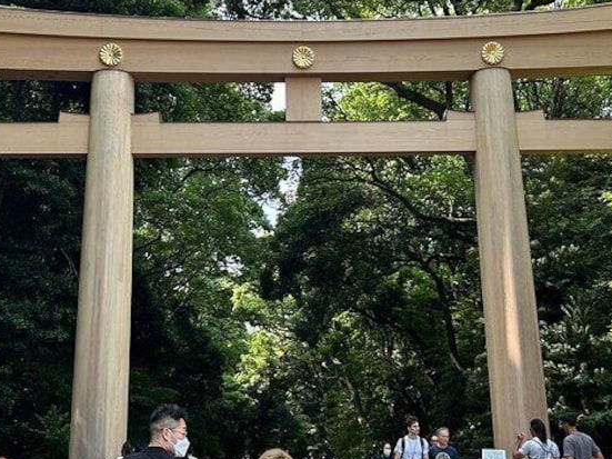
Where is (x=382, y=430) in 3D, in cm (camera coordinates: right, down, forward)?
(287, 755, 3014)

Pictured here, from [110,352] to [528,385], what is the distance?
18.3 feet

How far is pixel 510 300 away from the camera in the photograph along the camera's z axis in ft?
36.1

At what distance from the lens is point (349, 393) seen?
3330cm

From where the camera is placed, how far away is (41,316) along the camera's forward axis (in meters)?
16.0

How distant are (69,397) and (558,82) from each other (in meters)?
16.2

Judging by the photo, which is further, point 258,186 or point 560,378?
point 258,186

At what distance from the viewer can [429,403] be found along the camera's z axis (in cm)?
2720

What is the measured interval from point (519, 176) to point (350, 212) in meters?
10.1

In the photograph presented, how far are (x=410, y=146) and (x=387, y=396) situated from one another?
19659 mm

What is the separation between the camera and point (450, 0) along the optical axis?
2080 cm

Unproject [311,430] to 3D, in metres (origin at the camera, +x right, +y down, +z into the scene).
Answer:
(0.33, 12.40, 49.35)

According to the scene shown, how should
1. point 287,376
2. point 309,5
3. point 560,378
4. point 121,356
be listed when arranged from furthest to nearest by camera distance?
point 287,376 → point 309,5 → point 560,378 → point 121,356

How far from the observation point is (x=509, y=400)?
10700 millimetres

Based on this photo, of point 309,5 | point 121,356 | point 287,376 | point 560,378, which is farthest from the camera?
point 287,376

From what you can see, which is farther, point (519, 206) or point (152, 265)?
point (152, 265)

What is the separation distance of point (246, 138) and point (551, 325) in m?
10.3

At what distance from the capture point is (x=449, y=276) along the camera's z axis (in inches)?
953

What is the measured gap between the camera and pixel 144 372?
21503 millimetres

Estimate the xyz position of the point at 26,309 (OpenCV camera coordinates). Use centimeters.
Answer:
(-558, 159, 1575)

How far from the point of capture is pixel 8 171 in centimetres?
1705

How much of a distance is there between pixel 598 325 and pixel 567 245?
231 cm
